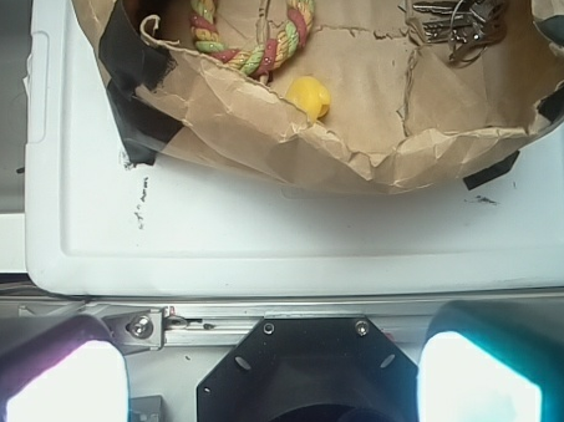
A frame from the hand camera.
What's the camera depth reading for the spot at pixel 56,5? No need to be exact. ~27 cm
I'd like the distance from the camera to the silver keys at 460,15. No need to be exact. ~28 cm
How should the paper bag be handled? Gently, since the paper could tear.
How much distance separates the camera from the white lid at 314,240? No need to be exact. ~28 cm
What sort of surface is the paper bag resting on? The bag is on a smooth white plastic surface with a raised rim and rounded corners.
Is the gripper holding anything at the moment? No, nothing can be seen held between the gripper's fingers.
